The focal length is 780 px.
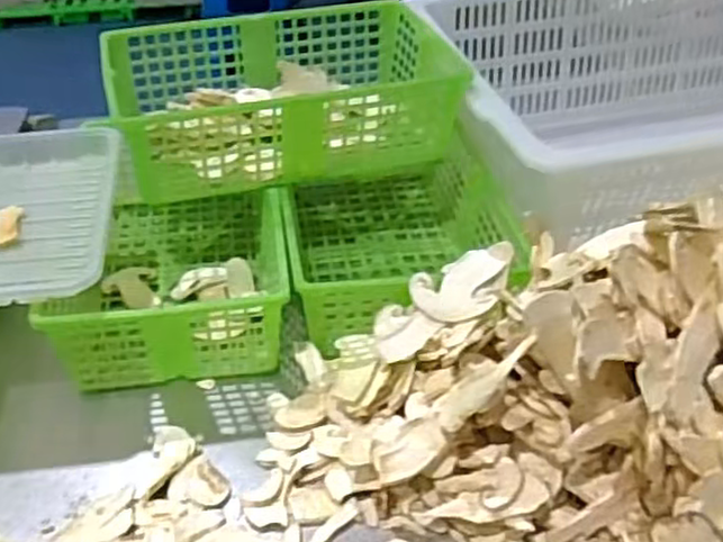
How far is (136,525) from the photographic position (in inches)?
22.90

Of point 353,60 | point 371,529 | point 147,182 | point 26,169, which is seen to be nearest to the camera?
point 371,529

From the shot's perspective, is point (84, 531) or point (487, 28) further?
point (487, 28)

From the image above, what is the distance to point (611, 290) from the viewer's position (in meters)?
0.535

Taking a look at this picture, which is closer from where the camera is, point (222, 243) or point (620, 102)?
point (222, 243)

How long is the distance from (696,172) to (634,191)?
0.072m

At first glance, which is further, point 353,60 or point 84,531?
point 353,60

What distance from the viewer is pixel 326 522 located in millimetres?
594

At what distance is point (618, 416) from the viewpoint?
21.52 inches

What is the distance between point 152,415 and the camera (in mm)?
680

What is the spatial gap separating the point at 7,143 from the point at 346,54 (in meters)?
0.397

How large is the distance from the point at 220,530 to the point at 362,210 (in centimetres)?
44.8

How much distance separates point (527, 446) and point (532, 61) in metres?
0.627

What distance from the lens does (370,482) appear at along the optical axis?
612mm

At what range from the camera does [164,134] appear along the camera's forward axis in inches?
27.86

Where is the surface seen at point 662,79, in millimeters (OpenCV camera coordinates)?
(419, -268, 1109)

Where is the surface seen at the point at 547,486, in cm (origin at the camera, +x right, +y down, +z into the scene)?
(13.4, 15.7, 57.9)

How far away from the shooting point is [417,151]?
0.818 m

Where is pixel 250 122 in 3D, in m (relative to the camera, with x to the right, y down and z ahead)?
(-0.106, -0.142, 0.733)

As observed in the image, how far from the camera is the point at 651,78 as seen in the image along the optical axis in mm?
1102

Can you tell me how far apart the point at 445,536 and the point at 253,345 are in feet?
0.774

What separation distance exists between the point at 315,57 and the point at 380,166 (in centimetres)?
18.8

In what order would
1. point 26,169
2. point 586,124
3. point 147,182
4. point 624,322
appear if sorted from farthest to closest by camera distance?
point 586,124, point 26,169, point 147,182, point 624,322
